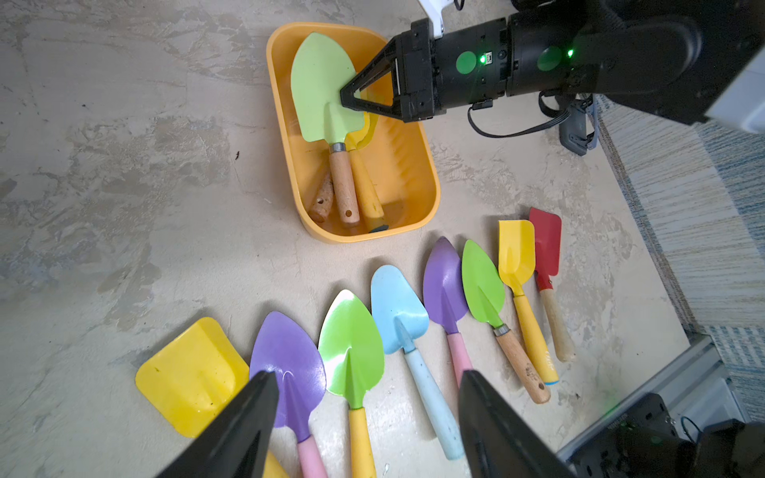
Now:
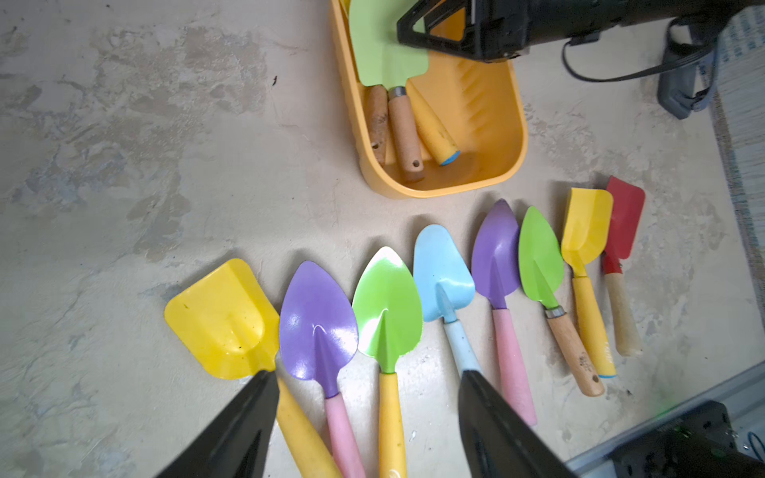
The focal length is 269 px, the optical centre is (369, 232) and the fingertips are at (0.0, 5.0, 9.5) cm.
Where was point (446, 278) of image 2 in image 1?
[402, 311]
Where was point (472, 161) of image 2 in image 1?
[403, 208]
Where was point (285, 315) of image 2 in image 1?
[255, 365]
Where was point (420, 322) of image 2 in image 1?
[382, 355]
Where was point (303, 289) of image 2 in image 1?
[271, 337]
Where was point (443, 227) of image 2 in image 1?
[394, 266]
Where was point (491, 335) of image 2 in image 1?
[448, 359]
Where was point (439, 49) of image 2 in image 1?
[375, 112]
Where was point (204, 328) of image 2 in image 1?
[175, 388]
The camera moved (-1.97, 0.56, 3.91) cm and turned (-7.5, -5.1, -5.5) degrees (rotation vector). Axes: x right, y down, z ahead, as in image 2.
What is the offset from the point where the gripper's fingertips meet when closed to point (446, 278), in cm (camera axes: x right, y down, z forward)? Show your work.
Match in image 1: (402, 311)
Lens distortion: small
Without the rotation = (402, 311) rotated by (7.5, 5.1, 5.5) degrees = (419, 279)
Disparity in x = 419 - 446 = -27 px
Pixels from centre = 419 - 369 = 50 px
Depth = (focal length × move right - pixels from centre × move ahead) / disparity = (269 × (-1.97) - 50 × 3.91) / (-27) = (-529.93 - 195.5) / (-27) = -725.43 / (-27) = 26.9 cm
Right of the camera ≈ 7.7 cm
Down from the camera ≈ 4.4 cm
From the fingertips = (right, down, depth) - fingertips = (7.7, 4.4, 26.9) - (0.0, 5.0, 9.5) = (7.7, -0.6, 17.4) cm
Between the fingers? no
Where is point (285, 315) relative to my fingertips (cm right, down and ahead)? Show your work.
Match in image 1: (255, 365)
Lens distortion: small
Without the rotation = (255, 365) rotated by (7.5, 5.1, 5.5) degrees = (278, 311)
Disparity in x = 278 - 285 = -7 px, too small to triangulate
Depth by eye ≈ 23.2 cm
Right of the camera ≈ -7.2 cm
Down from the camera ≈ 6.7 cm
From the fingertips = (right, down, depth) - fingertips = (-7.2, 6.7, 23.2) - (0.0, 5.0, 9.5) = (-7.2, 1.7, 13.7) cm
Between the fingers? no
